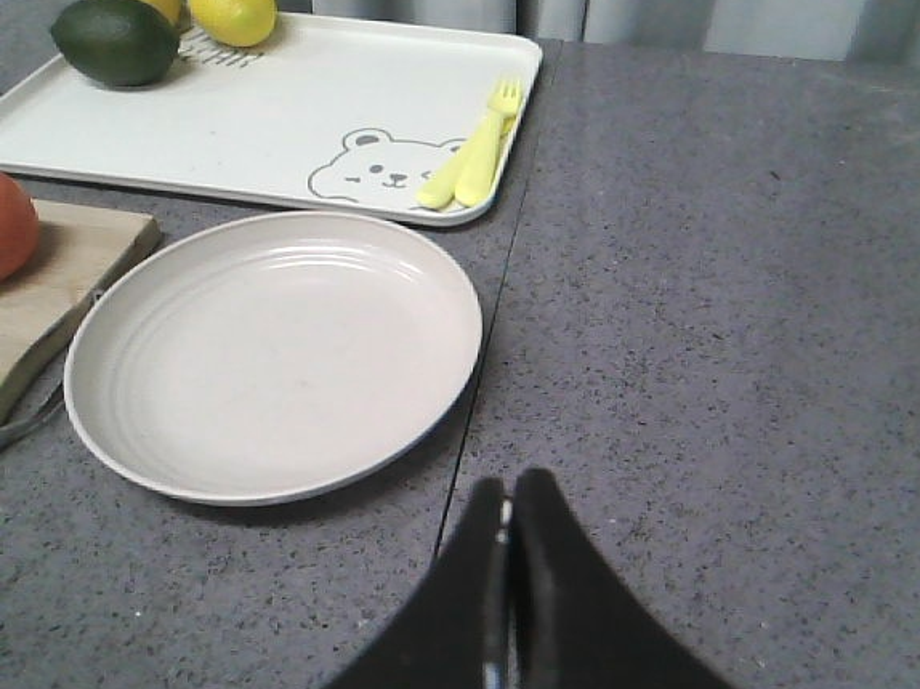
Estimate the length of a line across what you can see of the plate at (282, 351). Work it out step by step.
Physical size ≈ 19.2 cm
Edges: (66, 400), (479, 317)
Apparent size = sqrt((479 - 66)^2 + (400 - 317)^2) = 421 px
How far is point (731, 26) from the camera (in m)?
0.705
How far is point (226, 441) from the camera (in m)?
0.372
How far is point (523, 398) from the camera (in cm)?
39.8
